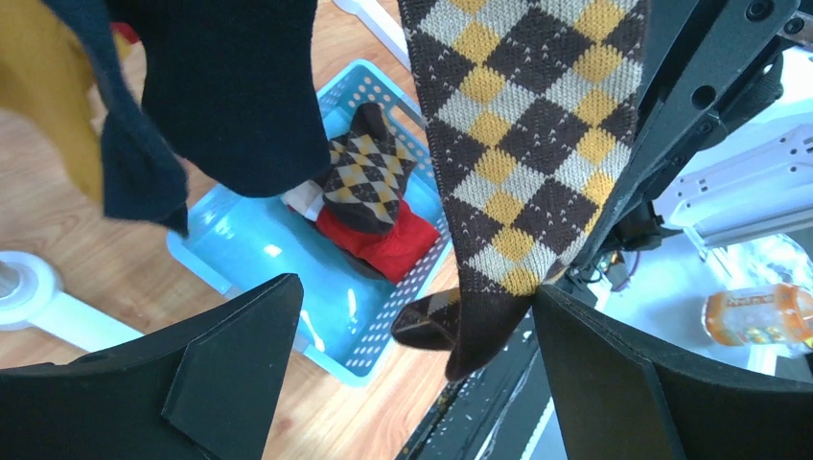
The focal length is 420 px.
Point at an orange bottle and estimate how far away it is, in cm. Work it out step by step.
Location: (754, 315)
Edges: (756, 288), (759, 343)
Size in pixels = sqrt((759 - 756)^2 + (343 - 288)^2) = 55 px
True size: about 9.7 cm
Distance from the camera = focal length * true size / size in pixels = 420 * 9.7 / 55 = 74.1 cm
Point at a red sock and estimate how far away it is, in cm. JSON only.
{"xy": [393, 251], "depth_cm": 44.2}
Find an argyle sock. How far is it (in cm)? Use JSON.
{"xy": [365, 187], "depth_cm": 43.2}
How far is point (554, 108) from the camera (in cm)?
12.0
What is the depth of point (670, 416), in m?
0.067
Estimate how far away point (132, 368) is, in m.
0.065
